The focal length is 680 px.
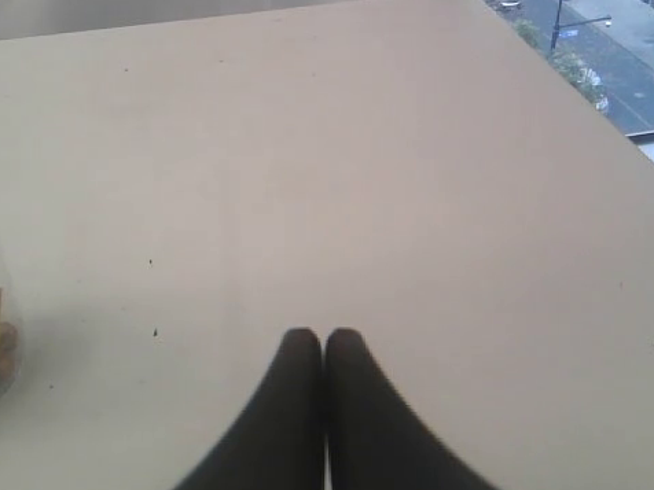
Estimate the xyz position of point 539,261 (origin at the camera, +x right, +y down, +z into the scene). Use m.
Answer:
(0.120, 0.009, 0.389)

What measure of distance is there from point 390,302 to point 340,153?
0.524 feet

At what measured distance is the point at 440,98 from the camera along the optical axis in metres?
0.552

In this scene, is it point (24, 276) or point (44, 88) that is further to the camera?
point (44, 88)

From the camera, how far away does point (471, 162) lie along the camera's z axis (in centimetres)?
47.2

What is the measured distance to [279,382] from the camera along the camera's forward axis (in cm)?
9.7

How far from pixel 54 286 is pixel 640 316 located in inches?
12.57

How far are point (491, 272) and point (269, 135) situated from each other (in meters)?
0.216

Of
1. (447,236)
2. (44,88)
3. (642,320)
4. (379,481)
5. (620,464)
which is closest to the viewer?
(379,481)

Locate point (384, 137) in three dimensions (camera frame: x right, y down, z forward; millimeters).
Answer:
(43, -80, 505)

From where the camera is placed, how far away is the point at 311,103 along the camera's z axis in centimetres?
55.5

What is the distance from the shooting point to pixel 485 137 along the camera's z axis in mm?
498

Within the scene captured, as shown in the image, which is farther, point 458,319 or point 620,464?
point 458,319

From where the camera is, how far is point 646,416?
12.04 inches

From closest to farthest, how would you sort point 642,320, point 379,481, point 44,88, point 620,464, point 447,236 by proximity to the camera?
point 379,481 → point 620,464 → point 642,320 → point 447,236 → point 44,88

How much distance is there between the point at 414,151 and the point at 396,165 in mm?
23

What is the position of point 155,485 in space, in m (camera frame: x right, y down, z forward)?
(-0.072, 0.101, 0.289)

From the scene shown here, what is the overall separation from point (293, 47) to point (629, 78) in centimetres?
181.0

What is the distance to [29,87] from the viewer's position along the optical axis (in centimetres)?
60.8

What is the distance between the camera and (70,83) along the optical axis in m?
0.611

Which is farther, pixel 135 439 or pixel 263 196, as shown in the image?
pixel 263 196

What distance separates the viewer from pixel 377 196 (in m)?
0.445

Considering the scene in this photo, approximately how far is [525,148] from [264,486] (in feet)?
1.468
